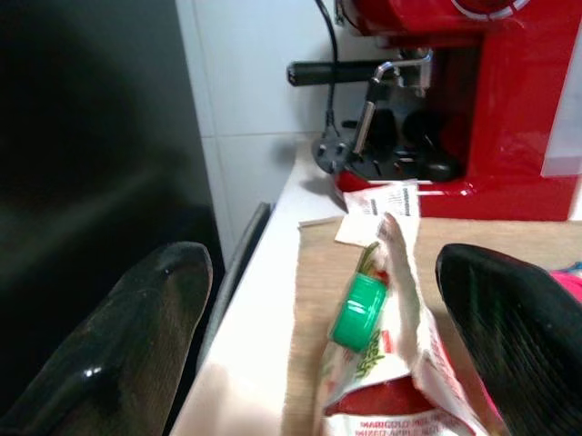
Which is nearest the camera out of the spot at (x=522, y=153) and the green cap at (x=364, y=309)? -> the green cap at (x=364, y=309)
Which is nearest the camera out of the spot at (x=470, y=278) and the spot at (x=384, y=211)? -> the spot at (x=470, y=278)
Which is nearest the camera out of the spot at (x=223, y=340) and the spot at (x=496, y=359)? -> the spot at (x=496, y=359)
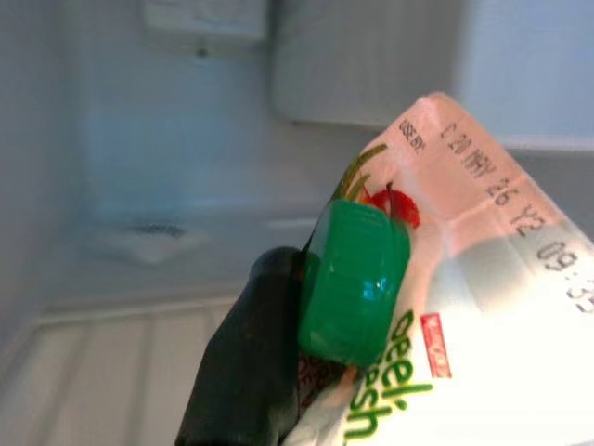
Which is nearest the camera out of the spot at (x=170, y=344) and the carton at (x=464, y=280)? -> the carton at (x=464, y=280)
